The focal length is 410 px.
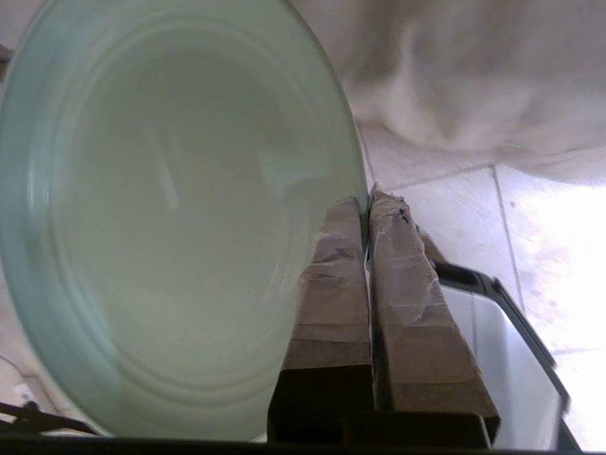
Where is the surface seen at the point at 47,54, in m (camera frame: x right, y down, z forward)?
(-0.109, -0.074, 0.181)

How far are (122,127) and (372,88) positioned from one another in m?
0.119

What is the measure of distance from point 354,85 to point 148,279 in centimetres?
13.8

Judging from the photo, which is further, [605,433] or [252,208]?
[605,433]

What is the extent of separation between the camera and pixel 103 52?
180 millimetres

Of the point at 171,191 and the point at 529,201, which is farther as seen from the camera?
the point at 529,201

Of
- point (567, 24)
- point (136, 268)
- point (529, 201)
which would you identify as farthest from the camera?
point (529, 201)

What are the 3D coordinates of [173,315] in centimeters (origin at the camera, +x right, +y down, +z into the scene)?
(-6.1, 4.1, 19.6)

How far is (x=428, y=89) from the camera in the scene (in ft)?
0.634

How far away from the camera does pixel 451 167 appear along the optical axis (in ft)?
2.065

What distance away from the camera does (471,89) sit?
0.187m

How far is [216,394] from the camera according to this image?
185 mm

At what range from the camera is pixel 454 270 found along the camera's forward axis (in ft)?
1.531

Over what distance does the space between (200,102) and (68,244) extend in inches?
3.77

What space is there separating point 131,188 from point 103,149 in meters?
0.022

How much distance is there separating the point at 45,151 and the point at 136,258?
0.063 m

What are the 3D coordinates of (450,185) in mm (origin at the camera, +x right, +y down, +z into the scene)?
(237, -67, 637)

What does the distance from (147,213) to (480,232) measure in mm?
573

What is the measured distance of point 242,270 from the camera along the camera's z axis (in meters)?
0.183

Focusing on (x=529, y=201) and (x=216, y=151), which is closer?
(x=216, y=151)

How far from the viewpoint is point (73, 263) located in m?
0.203

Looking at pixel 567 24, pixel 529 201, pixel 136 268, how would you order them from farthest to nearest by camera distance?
pixel 529 201 > pixel 136 268 > pixel 567 24

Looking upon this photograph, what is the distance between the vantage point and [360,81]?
20.1 centimetres
